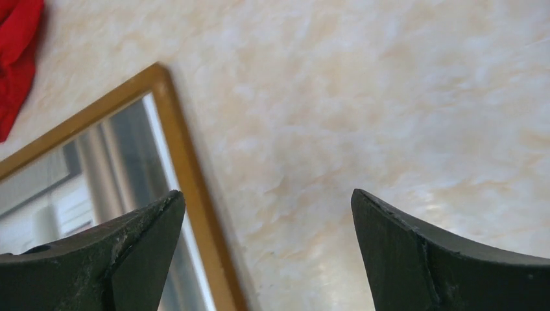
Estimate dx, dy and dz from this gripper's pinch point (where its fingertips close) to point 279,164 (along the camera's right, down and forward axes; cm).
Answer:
(0.8, -1.4, 11.9)

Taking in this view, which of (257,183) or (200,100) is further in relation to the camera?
(200,100)

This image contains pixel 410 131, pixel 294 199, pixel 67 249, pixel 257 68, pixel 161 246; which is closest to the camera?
pixel 67 249

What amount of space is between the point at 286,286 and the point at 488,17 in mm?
285

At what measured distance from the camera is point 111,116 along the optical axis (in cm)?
33.6

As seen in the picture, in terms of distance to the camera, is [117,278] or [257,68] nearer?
[117,278]

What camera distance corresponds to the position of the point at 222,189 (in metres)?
0.284

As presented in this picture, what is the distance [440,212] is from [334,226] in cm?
8.5

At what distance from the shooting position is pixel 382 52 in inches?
9.92

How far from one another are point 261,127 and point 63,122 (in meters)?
0.263

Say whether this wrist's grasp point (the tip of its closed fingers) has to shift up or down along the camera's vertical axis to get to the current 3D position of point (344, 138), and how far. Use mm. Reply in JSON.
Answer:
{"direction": "up", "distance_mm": 37}

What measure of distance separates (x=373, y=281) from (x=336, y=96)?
179mm

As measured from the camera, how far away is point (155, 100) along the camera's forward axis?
0.305 metres

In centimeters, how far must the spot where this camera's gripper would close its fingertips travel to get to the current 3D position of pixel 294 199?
11.4

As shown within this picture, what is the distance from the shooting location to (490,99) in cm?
22.0

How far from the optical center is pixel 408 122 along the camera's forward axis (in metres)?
0.237

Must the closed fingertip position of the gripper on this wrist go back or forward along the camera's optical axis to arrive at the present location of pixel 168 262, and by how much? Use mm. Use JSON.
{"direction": "back", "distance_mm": 22}

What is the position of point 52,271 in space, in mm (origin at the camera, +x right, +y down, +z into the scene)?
(-48, 25, 60)

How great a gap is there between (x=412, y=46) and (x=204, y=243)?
0.259 m

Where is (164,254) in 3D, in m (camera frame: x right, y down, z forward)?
(-0.048, 0.042, 0.121)

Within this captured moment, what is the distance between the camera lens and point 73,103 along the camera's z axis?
1.227ft

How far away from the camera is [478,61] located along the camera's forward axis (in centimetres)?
22.6

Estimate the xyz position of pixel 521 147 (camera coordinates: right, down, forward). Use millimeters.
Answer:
(186, -8, 209)

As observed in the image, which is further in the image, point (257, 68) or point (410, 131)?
point (257, 68)

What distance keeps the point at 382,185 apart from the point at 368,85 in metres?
0.090

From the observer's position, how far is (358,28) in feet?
0.859

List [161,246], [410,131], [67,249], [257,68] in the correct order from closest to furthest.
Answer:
[67,249], [161,246], [410,131], [257,68]
